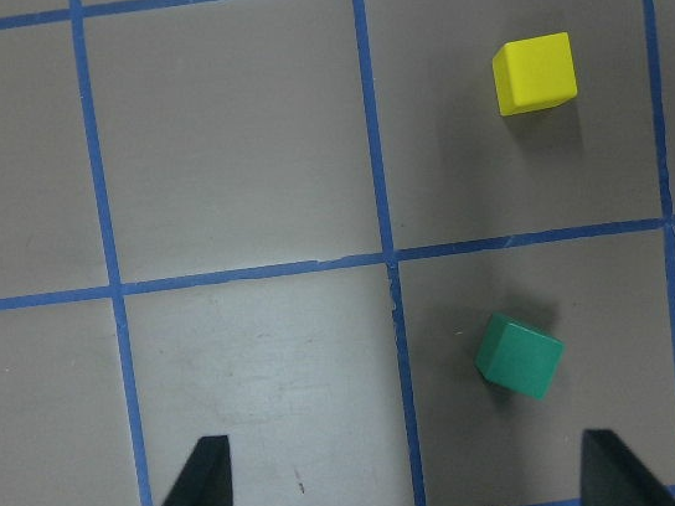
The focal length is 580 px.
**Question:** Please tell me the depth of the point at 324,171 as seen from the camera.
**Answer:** It's about 495 millimeters away.

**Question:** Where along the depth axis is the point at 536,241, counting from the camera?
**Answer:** It's roughly 493 millimeters from the lens.

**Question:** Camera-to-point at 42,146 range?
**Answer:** Estimated at 502 millimeters.

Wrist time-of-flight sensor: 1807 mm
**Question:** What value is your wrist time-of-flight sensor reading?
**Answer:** The wrist time-of-flight sensor reads 1807 mm.

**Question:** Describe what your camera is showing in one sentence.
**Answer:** A yellow cube and a green cube sit on a grey surface marked with a grid of blue lines, with two dark gripper fingers at the bottom edge.

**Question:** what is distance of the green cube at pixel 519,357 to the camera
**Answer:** 449 millimeters from the camera.

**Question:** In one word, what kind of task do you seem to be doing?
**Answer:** Manipulation

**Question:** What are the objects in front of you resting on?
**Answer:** The two cubes are resting on a grey surface with blue grid lines.

